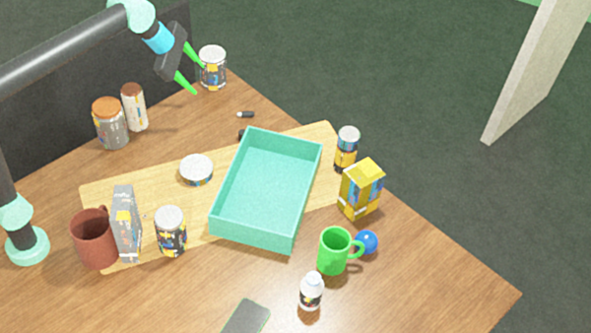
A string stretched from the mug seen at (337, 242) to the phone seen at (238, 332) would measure 0.30 m.
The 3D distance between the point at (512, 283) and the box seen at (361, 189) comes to 1.36 m.
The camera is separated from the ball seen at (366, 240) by 1.36 m.
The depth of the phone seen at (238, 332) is 1.24 m.
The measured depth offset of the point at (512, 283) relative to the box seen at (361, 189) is 1.06 m.
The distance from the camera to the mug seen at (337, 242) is 1.36 m.
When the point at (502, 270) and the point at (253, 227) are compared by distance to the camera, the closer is the point at (253, 227).
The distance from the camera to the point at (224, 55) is 1.67 m.
